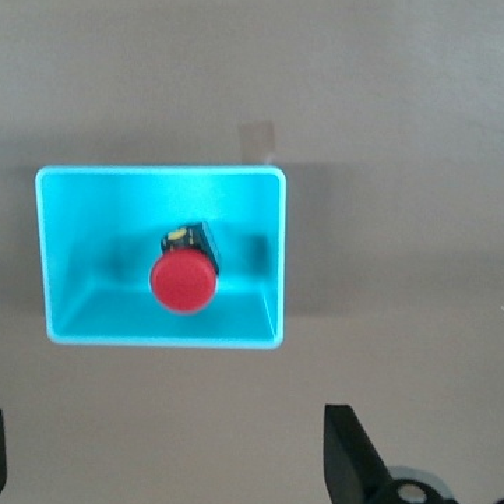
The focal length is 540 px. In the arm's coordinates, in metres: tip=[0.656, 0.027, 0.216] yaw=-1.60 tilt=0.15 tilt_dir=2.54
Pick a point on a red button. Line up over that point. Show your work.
Red button: pixel (183, 275)
Going straight down, the gripper lands at: (204, 270)
Error right in the picture ≈ -0.012 m
Error up in the picture ≈ -0.003 m
Picture right, in the arm's axes = (cos(yaw), sin(yaw)) = (cos(-1.60), sin(-1.60)) = (-0.029, -1.000)
Picture up, in the arm's axes = (-sin(yaw), cos(yaw)) = (1.000, -0.029)
Move = error right × picture right + error up × picture up = -0.012 × (-0.029, -1.000) + (-0.003) × (1.000, -0.029) = (-0.003, 0.012) m
Goal = tip + move = (0.656, 0.027) + (-0.003, 0.012) = (0.653, 0.039) m
Distance to move = √((-0.003)² + 0.012²) = 0.012 m
Lined up before the move (within 0.02 m)? 0.012 < 0.02, so yes
